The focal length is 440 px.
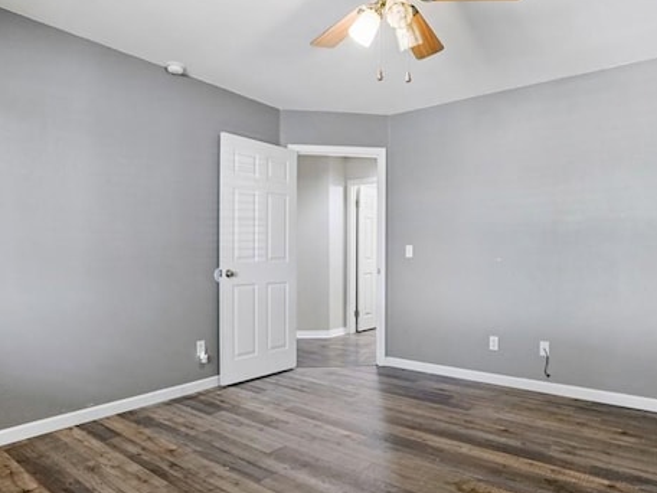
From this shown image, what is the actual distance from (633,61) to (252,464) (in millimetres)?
3589

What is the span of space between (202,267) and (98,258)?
807mm

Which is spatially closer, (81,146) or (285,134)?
(81,146)

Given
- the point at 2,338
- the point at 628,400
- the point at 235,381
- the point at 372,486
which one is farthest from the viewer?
the point at 235,381

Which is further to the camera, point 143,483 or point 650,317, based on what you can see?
point 650,317

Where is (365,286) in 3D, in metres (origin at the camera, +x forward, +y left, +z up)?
(6.32, -0.53, -0.57)

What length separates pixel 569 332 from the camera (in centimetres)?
332

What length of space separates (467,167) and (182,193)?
2429 millimetres

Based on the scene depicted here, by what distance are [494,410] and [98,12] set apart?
11.6ft

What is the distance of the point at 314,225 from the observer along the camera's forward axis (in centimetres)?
589

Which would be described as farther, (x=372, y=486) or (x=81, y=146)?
(x=81, y=146)

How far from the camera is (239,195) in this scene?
378 cm

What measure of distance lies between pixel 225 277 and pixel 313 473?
1.90 m

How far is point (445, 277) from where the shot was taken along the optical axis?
4.03 metres

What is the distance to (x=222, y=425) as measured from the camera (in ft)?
9.18

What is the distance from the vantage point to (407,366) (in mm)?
4202

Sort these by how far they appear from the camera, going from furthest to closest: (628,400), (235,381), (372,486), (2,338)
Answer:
(235,381) > (628,400) > (2,338) > (372,486)

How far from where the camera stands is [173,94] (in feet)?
11.3

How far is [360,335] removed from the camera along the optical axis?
19.5ft

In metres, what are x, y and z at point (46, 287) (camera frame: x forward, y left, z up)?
(2.75, 1.70, -0.25)

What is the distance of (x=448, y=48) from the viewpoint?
292 centimetres

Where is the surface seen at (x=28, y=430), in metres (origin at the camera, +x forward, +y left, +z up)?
(2.65, 1.75, -1.08)

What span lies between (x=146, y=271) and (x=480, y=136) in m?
2.94
